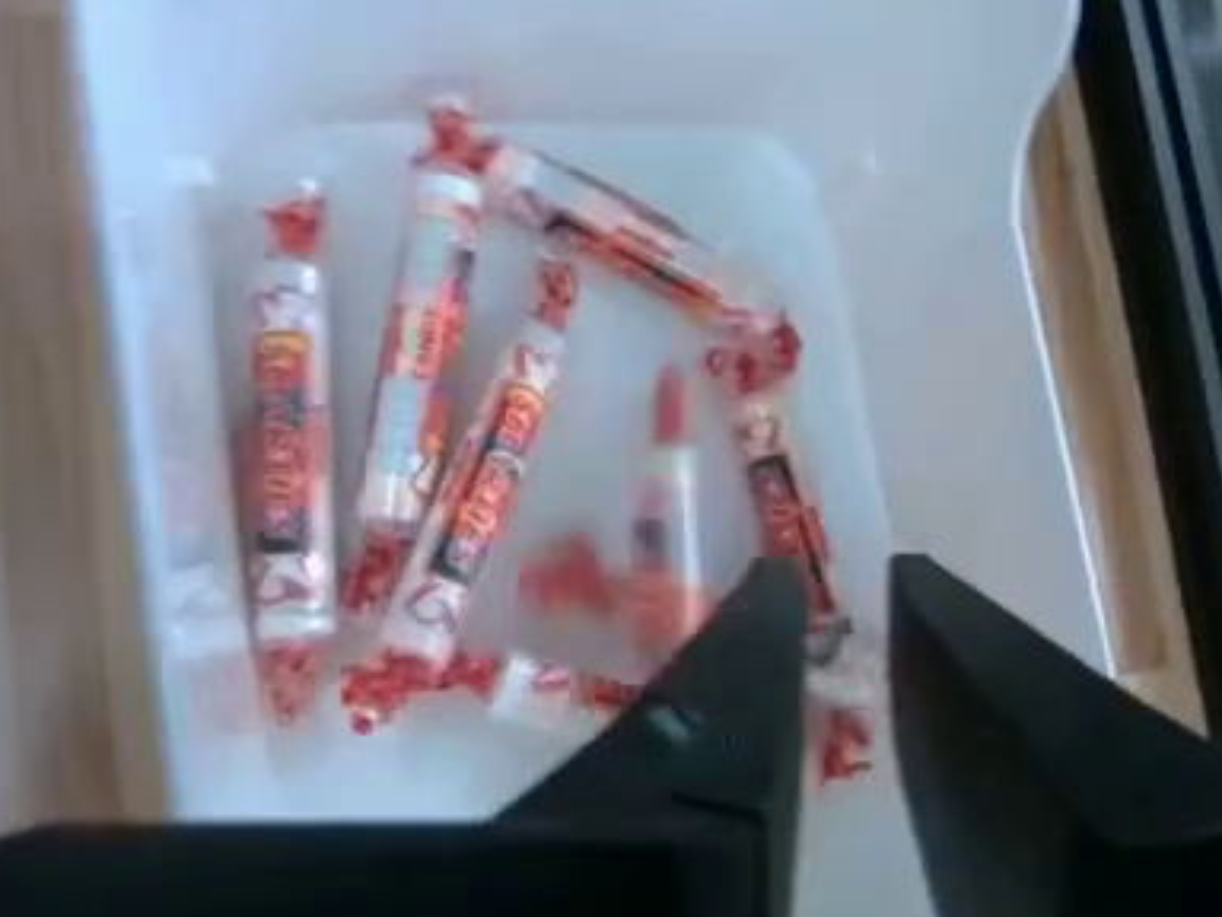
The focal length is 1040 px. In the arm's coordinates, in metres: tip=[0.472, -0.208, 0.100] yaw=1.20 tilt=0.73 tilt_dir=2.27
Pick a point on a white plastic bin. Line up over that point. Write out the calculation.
White plastic bin: pixel (564, 348)
Going straight down, the gripper lands at: (634, 653)
Gap right in the image ~ -0.017 m
Gap up in the image ~ 0.055 m
Image right, in the arm's axes = (cos(yaw), sin(yaw)) = (cos(1.20), sin(1.20)) = (0.362, 0.932)
Image up, in the arm's axes = (-sin(yaw), cos(yaw)) = (-0.932, 0.362)
Move = gap right * image right + gap up * image up = -0.017 * (0.362, 0.932) + 0.055 * (-0.932, 0.362) = (-0.057, 0.004) m
Target = tip + move = (0.472, -0.208) + (-0.057, 0.004) = (0.415, -0.204) m
Distance to move = sqrt((-0.057)**2 + 0.004**2) = 0.057 m
Lined up already (within 0.02 m)? 0.057 >= 0.02, so no
